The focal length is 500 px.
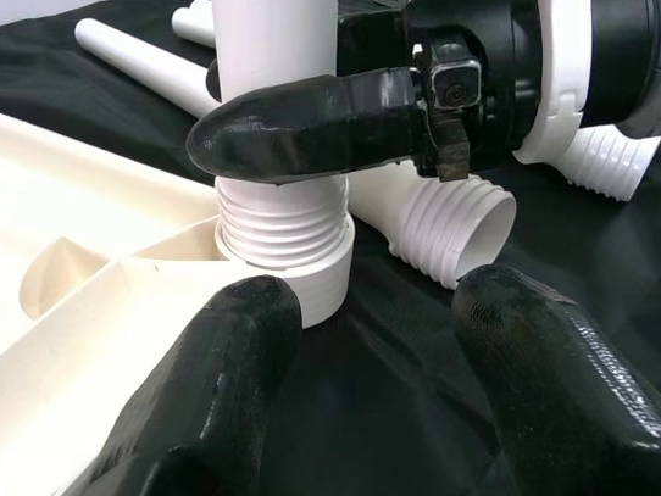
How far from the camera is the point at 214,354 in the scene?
0.221 ft

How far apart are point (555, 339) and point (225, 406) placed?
0.04m

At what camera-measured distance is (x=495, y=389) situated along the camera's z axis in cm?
8.1

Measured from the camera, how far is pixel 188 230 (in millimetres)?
176

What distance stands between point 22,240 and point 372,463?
0.527 ft

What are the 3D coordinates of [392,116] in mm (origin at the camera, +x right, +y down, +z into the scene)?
(15, -33, 123)

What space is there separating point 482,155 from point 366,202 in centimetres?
8.3

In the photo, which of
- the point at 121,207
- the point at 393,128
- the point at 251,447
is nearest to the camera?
the point at 251,447

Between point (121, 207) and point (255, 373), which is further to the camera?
point (121, 207)

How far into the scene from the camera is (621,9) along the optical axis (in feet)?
0.39

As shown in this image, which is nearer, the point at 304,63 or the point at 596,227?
the point at 304,63

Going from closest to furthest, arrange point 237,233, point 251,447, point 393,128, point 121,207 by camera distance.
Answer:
1. point 251,447
2. point 393,128
3. point 237,233
4. point 121,207

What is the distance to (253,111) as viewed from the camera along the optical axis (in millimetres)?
123

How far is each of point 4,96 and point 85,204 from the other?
169 millimetres

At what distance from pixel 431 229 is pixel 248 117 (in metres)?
0.10

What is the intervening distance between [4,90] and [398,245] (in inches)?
11.43

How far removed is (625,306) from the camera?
214 mm

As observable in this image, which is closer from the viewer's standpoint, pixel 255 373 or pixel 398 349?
pixel 255 373

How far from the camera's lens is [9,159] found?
24.2cm

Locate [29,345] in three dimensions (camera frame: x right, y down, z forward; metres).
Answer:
(-0.087, 0.028, 0.142)

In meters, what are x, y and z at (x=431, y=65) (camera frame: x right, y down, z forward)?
(0.024, -0.044, 0.118)

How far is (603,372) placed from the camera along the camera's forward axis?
0.199ft

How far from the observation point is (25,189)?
0.733ft
